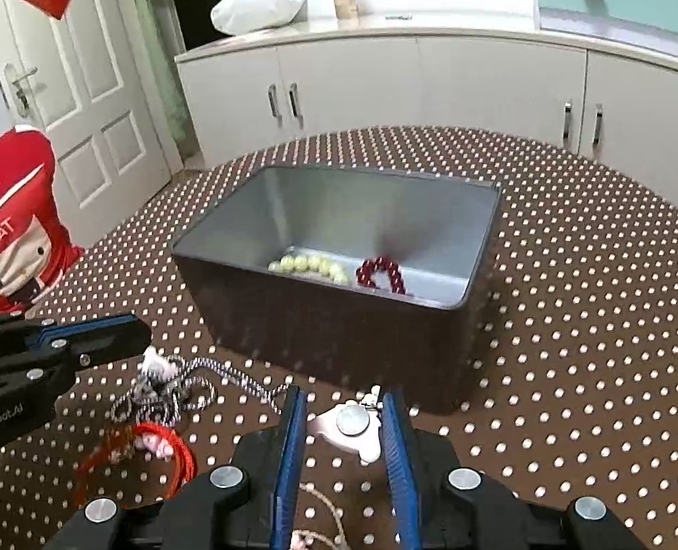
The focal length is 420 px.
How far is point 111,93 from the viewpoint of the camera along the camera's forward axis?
1.71 m

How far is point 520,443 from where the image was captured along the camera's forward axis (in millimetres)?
156

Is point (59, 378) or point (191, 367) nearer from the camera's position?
point (59, 378)

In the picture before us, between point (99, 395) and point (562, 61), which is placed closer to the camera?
point (99, 395)

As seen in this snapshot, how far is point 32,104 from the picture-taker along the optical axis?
4.171 feet

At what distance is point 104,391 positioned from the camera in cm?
21.1

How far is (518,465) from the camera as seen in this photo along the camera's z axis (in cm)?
14.8

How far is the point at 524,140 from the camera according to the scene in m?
0.39

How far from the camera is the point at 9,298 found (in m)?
0.74

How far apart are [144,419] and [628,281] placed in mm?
295

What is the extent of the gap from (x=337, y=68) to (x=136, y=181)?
1.48m

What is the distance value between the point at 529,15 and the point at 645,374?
4.184 ft

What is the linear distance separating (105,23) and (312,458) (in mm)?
2230

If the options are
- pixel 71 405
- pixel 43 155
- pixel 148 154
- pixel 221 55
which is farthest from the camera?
pixel 148 154

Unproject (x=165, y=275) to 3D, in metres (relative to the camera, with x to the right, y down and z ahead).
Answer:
(-0.130, -0.001, 0.293)

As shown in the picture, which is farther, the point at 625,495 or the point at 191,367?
the point at 191,367

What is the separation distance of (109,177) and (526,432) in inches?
82.79

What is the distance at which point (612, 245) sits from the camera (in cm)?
24.5

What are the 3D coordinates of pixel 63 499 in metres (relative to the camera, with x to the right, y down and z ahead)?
(-0.143, 0.113, 0.157)

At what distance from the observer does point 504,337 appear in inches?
8.02

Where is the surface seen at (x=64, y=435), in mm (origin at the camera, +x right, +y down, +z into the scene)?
(-158, 90, 188)

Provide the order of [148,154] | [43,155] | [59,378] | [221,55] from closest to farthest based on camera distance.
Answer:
[59,378] → [43,155] → [221,55] → [148,154]

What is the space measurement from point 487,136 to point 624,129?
56.5cm
